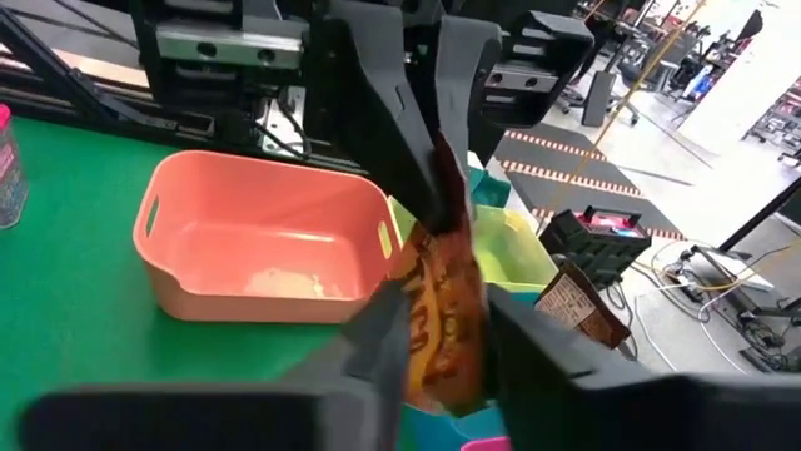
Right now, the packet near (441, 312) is 0.7 cm from the gripper tips.
